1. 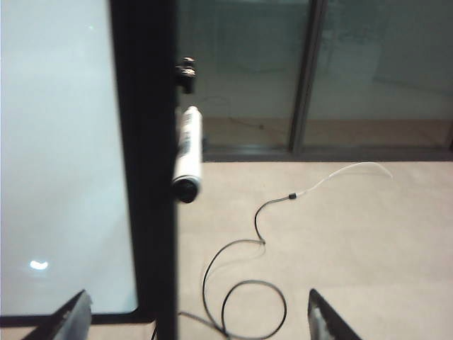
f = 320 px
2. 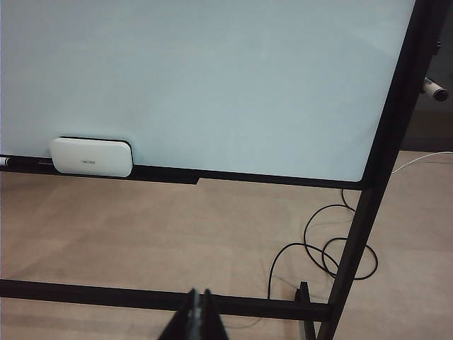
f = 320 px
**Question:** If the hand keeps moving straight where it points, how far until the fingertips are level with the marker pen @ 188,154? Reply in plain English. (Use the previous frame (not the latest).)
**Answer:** Approx. 12.0 cm.

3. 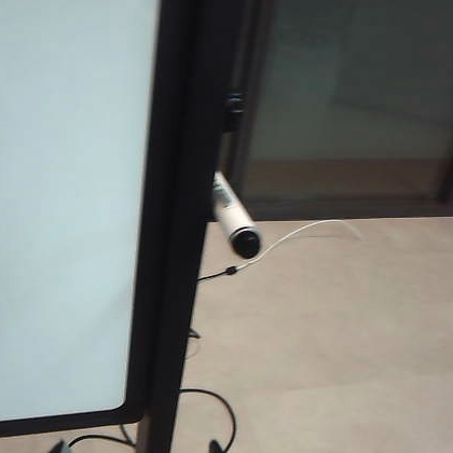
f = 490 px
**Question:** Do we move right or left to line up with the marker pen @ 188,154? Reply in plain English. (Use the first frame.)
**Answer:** Pretty sure it's left.

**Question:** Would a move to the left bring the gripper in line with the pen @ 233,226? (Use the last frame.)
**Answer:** no

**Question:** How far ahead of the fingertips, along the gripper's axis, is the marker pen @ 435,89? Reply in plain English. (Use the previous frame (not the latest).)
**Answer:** 35.1 cm along the approach axis.

